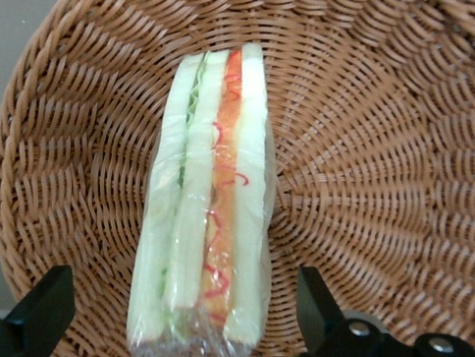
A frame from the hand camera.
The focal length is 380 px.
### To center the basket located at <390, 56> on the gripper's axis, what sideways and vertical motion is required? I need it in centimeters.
Right: 11.2 cm / up: 9.5 cm.

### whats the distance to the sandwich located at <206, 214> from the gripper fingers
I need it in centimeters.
Approximately 3.3 cm.

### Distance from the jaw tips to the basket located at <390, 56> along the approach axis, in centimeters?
Approximately 7.0 cm.

